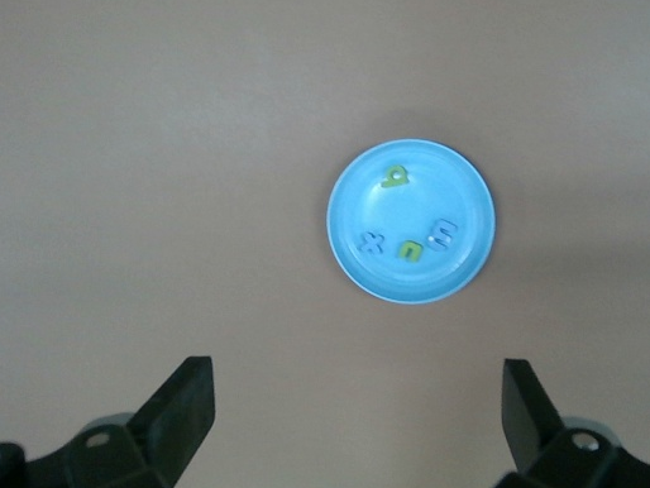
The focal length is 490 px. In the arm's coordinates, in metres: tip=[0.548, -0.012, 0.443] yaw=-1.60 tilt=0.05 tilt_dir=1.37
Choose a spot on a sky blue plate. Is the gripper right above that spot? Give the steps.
Sky blue plate: at (411, 205)
Where the gripper would land: (399, 222)
Gap right in the image ≈ 0.015 m
Gap up in the image ≈ 0.021 m
Image right, in the arm's axes = (cos(yaw), sin(yaw)) = (cos(-1.60), sin(-1.60)) = (-0.029, -1.000)
Image up, in the arm's axes = (-sin(yaw), cos(yaw)) = (1.000, -0.029)
Move = gap right × image right + gap up × image up = 0.015 × (-0.029, -1.000) + 0.021 × (1.000, -0.029) = (0.021, -0.016) m
Goal = tip + move = (0.548, -0.012) + (0.021, -0.016) = (0.569, -0.028) m
Length of the move = √(0.021² + (-0.016)²) = 0.026 m
Lined up (within 0.02 m)? 0.026 ≥ 0.02, so no
